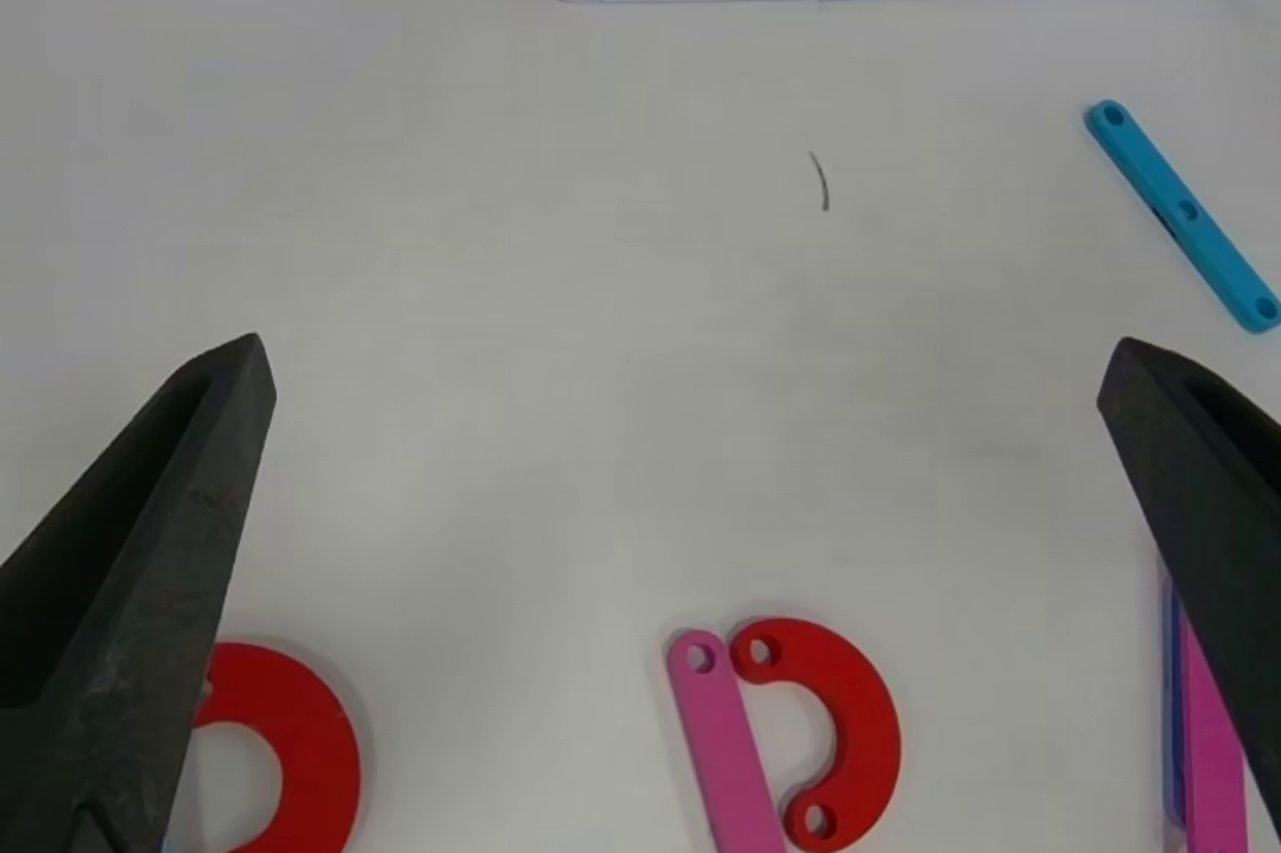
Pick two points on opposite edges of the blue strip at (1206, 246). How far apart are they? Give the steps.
Real size ~ 11.6 cm
Edges: (1095, 106), (1271, 327)
Size in the image = sqrt((1271 - 1095)**2 + (327 - 106)**2) = 283 px
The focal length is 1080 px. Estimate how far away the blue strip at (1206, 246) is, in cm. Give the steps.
Distance = focal length * real size / size in the image = 1080 * 11.6 / 283 = 44.3 cm
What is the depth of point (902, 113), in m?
0.44
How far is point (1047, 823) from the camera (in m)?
0.33
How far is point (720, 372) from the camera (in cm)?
36.6
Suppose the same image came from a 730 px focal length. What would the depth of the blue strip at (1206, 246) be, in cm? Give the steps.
Distance = focal length * real size / size in the image = 730 * 11.6 / 283 = 29.9 cm
